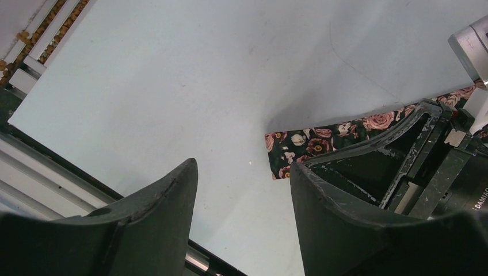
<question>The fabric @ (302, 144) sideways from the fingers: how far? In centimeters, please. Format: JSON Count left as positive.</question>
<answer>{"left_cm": -6.8}</answer>
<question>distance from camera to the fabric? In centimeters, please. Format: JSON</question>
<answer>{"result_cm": 28.4}</answer>
